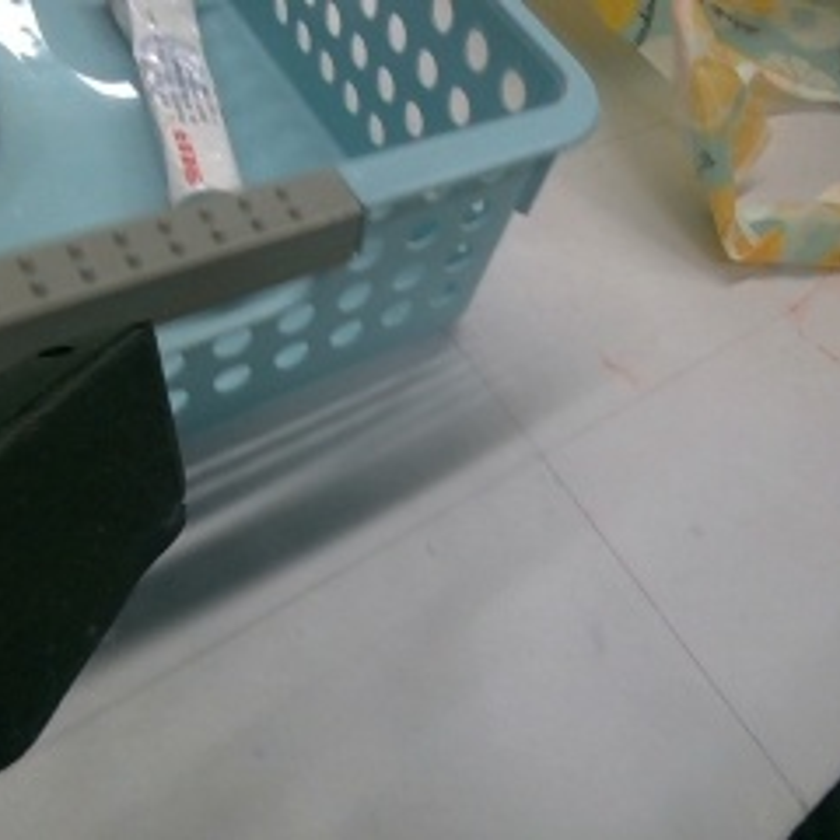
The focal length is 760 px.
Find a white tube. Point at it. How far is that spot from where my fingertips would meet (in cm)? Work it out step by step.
Where the fingertips would meet: at (534, 387), depth: about 10.8 cm
White tube: at (176, 106), depth: about 21.1 cm
Forward = object depth - fingertip depth = 21.1 - 10.8 = 10.3 cm
Right of the fingertips: about -9.5 cm
Down from the fingertips: about -8.3 cm
Distance = sqrt(forward^2 + right^2 + down^2) = sqrt(10.3^2 + (-9.5)^2 + (-8.3)^2) = 16.3 cm
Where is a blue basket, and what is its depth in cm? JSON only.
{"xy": [421, 96], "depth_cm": 20.2}
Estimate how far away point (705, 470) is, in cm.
22.6
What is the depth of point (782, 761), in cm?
18.7
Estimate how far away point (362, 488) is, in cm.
19.5
